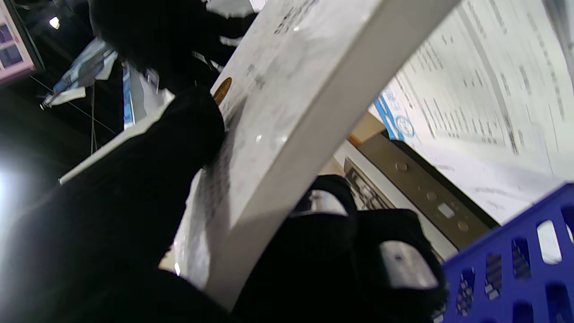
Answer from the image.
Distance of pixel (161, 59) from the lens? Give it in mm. 207
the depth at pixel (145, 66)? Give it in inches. 8.2
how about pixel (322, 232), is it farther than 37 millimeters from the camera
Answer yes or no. Yes.
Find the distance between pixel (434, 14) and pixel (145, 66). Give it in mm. 220
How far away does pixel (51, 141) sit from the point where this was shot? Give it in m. 3.295
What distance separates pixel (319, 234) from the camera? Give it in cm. 7.5
